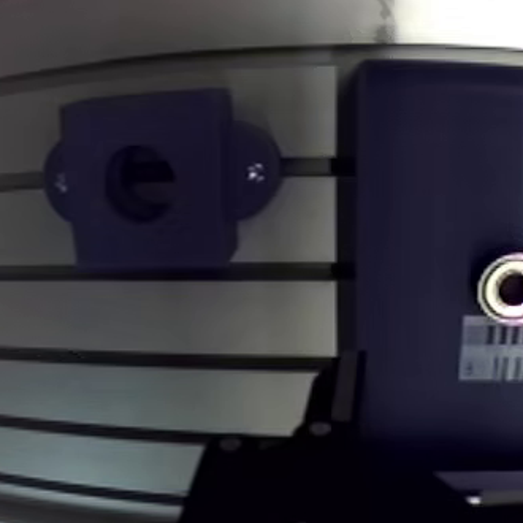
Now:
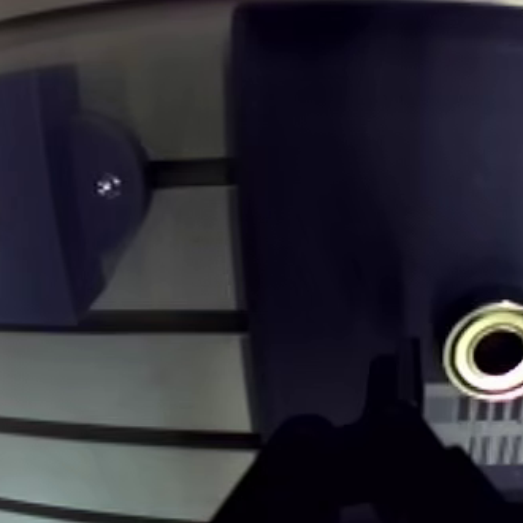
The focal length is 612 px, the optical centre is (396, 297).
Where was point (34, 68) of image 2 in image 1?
[196, 89]
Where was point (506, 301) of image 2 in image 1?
[520, 253]
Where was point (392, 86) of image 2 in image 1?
[447, 114]
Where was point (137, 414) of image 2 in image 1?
[249, 344]
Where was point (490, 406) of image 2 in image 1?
[509, 332]
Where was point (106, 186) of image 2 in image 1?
[254, 173]
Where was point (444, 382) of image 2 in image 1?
[477, 313]
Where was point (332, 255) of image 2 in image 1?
[405, 224]
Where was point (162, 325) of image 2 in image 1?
[277, 275]
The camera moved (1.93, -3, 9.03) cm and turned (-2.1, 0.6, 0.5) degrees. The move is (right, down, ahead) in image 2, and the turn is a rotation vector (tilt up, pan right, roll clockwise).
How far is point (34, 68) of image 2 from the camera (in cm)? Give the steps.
Same point in image 1: (196, 89)
Lens distortion: too large to triangulate
Estimated depth ≈ 15.3 cm
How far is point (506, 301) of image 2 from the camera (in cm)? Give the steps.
Same point in image 1: (520, 253)
Lens distortion: small
With the camera's turn undone = (520, 253) rotated by (2.1, -0.6, -0.5) degrees = (513, 229)
Shift in y = 229 - 301 = -72 px
Pixels from centre = 229 - 297 = -68 px
Depth = (focal length · move down - pixels from centre · move ahead) / shift = (612 · (-3) - (-68) · 9.03) / (-72) = (-1836 - (-614.04)) / (-72) = -1221.96 / (-72) = 17.0 cm
